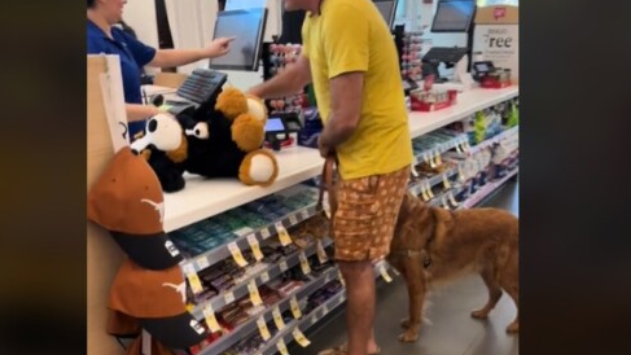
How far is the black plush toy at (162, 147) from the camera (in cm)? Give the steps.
Endpoints: (165, 112), (166, 192)
Actual size ≈ 30.2 cm
Size in pixels = √((166 − 165)² + (192 − 112)²) = 80 px
Focal length ≈ 620 px
Depth = focal length × actual size ÷ size in pixels = 620 × 30.2 ÷ 80 = 234.1 cm
